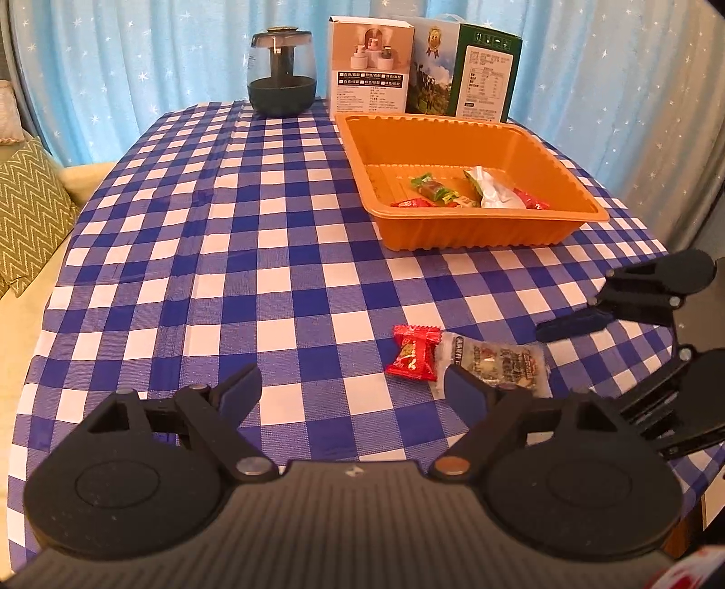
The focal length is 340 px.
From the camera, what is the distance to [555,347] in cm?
24.4

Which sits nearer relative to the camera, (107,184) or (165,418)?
(165,418)

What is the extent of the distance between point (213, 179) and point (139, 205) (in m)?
0.098

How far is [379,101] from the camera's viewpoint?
52.4 centimetres

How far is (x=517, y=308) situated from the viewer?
0.893 feet

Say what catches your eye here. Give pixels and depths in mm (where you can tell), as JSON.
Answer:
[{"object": "white box", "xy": [371, 70], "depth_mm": 481}, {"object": "orange tray", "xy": [475, 233], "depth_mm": 296}, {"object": "green box", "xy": [466, 74], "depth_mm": 429}, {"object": "red candy", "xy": [412, 353], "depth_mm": 221}, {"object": "dark glass jar", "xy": [282, 74]}]

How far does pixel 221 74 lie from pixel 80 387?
0.865 meters

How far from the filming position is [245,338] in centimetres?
23.6

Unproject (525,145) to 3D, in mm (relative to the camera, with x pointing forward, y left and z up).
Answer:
(395, -238, 195)

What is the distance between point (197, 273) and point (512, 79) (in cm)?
55.2

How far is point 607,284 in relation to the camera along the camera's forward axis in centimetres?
18.8

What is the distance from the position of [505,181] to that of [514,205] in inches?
4.32

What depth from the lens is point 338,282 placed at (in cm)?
28.1

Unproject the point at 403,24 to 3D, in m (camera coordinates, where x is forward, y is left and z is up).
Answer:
(0.443, -0.085, 0.446)

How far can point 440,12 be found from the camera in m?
0.624

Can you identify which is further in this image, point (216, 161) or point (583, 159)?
point (583, 159)

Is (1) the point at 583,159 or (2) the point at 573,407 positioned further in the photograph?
(1) the point at 583,159

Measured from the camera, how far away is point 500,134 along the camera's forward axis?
408 millimetres
